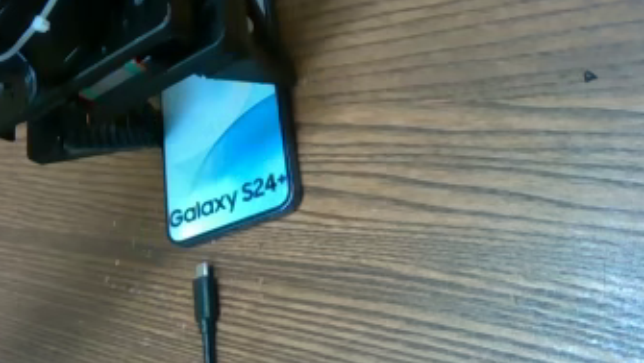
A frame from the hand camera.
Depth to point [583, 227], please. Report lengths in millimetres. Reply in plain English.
Measured from the camera, point [583, 227] is 221 millimetres away.
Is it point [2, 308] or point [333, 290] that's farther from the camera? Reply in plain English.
Of point [2, 308] and point [333, 290], the camera is farther from point [2, 308].
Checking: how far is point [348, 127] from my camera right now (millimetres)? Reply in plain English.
The camera is separated from point [348, 127] by 282 millimetres.
